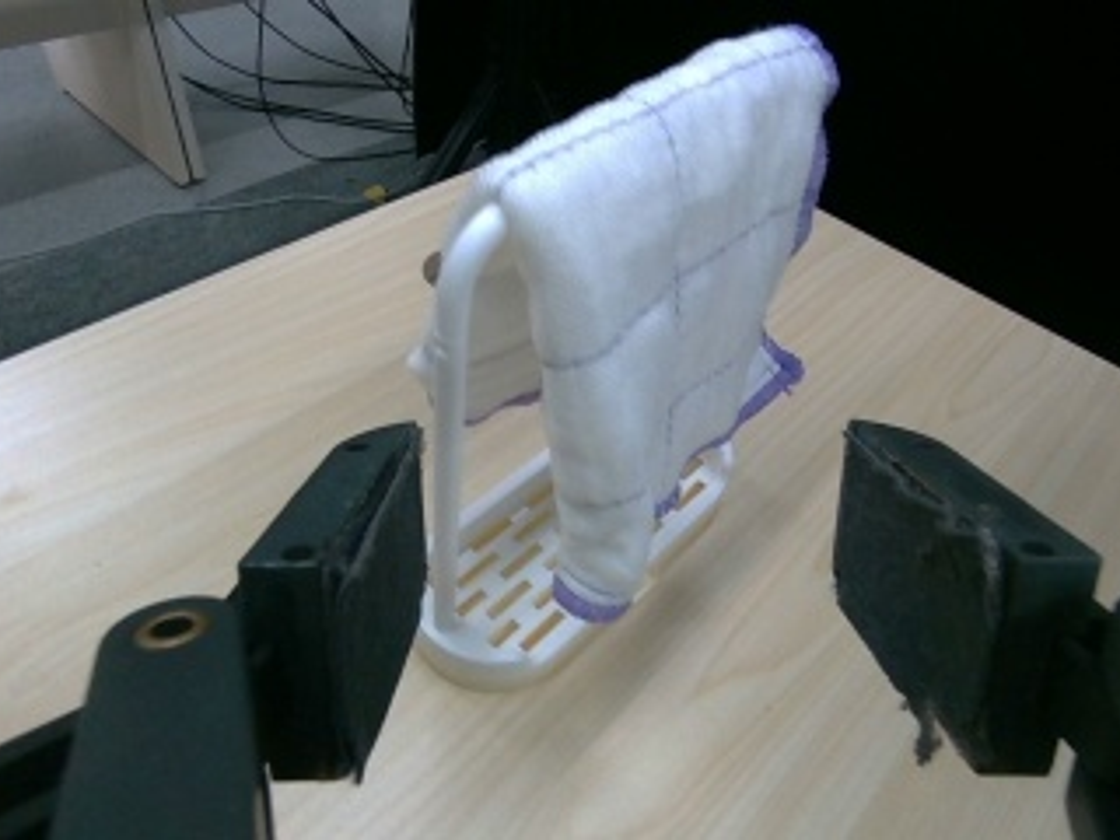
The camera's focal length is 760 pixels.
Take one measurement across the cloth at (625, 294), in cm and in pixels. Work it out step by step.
Actual span ≈ 14.4 cm
Edge pixels: (586, 616), (652, 78)
Span in pixels = √((652 - 586)² + (616 - 78)²) = 542 px
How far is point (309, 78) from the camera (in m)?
1.912
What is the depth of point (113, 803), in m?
0.047
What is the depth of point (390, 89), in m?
1.913
